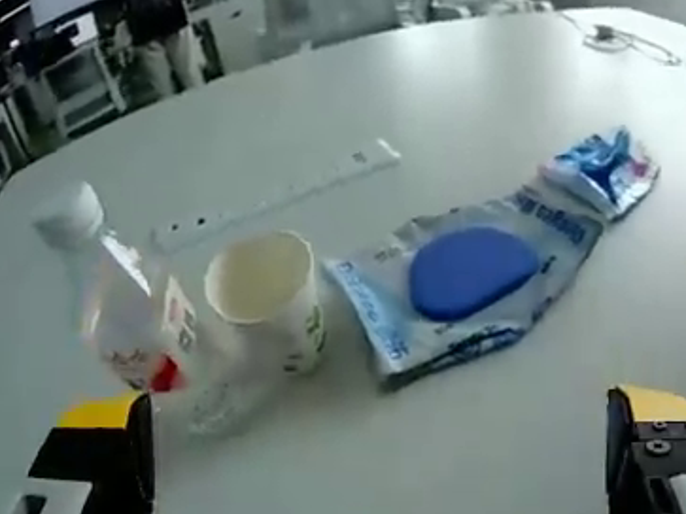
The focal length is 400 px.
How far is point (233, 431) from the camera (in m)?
0.227
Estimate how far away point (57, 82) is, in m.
1.780
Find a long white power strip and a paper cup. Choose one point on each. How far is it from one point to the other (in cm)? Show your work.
Long white power strip: at (373, 157), depth ≈ 46.6 cm
Paper cup: at (259, 282), depth ≈ 24.8 cm
Difference across the image ≈ 13.9 cm
Depth difference = 46.6 - 24.8 = 21.8 cm
Straight-line distance = √(difference across the image² + depth difference²) = √(13.9² + 21.8²) = 25.9 cm
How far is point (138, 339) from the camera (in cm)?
16.0
